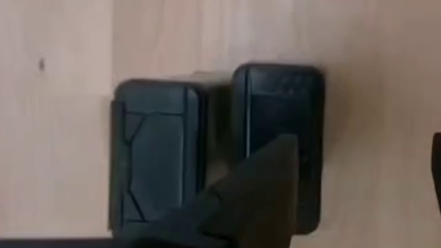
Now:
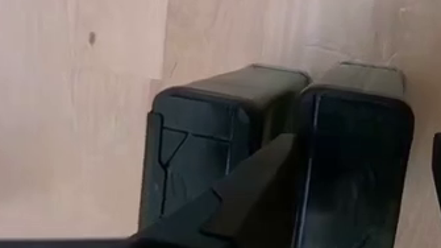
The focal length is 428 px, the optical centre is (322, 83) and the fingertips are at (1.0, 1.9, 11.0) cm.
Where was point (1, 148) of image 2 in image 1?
out of view
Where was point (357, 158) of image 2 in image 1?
[284, 115]
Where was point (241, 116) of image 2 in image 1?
[191, 95]
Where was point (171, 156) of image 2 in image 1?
[134, 134]
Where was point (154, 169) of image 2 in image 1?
[120, 149]
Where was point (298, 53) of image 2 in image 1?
[232, 58]
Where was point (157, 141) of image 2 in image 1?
[120, 125]
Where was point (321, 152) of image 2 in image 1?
[254, 112]
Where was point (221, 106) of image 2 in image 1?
[173, 87]
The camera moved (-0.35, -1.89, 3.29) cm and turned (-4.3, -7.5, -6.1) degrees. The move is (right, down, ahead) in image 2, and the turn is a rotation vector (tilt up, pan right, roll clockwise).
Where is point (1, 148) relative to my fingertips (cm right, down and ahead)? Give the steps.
In image 1: out of view, so can't triangulate
Depth ≈ 21.6 cm
Right of the camera ≈ -16.4 cm
Down from the camera ≈ 3.3 cm
Offset = (right, down, depth) - fingertips = (-16.4, 3.3, 21.6) - (1.0, 1.9, 11.0) = (-17.4, 1.4, 10.6) cm
Between the fingers? no
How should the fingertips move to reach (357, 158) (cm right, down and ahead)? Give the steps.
In image 1: (284, 115)
Lens distortion: small
With the camera's turn undone = (284, 115) rotated by (4.3, 7.5, 6.1) degrees = (339, 82)
Parallax in y = 82 - 158 = -76 px
Pixels from centre = 82 - 83 = -1 px
Depth = (focal length × move down - pixels from centre × move ahead) / parallax = (428 × (-1.89) - (-1) × 3.29) / (-76) = (-808.92 - (-3.29)) / (-76) = -805.63 / (-76) = 10.6 cm
Right of the camera = (x - centre x) × depth / focal length = (357 - 322) × 10.6 / 428 = 0.9 cm
Down from the camera = (y - centre y) × depth / focal length = (158 - 83) × 10.6 / 428 = 1.9 cm
Offset = (right, down, depth) - fingertips = (0.9, 1.9, 10.6) - (1.0, 1.9, 11.0) = (-0.1, 0.0, -0.4) cm
Between the fingers? yes
